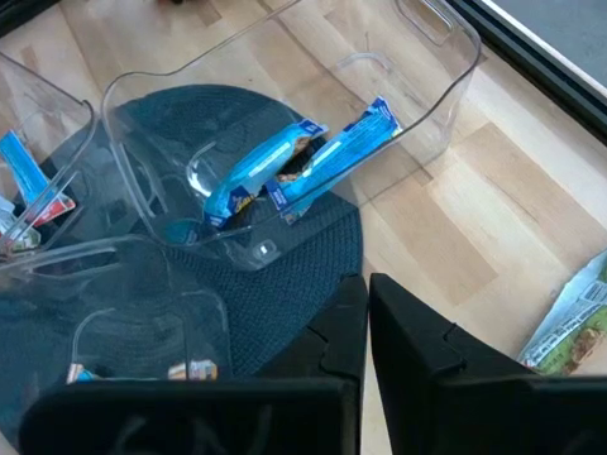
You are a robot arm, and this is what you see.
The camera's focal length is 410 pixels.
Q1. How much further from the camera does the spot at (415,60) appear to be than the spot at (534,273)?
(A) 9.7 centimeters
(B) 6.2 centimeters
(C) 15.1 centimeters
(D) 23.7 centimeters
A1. A

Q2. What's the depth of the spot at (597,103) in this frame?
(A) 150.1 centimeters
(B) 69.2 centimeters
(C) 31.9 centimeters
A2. C

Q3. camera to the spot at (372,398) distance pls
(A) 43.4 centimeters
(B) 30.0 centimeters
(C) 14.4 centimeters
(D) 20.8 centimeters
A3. B

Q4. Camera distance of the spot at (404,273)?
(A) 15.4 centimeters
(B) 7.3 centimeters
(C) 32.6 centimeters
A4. C

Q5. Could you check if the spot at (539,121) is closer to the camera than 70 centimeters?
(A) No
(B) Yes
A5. B

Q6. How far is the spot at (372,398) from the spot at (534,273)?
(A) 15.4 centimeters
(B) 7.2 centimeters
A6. A

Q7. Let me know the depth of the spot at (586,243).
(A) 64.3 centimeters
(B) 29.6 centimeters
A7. B

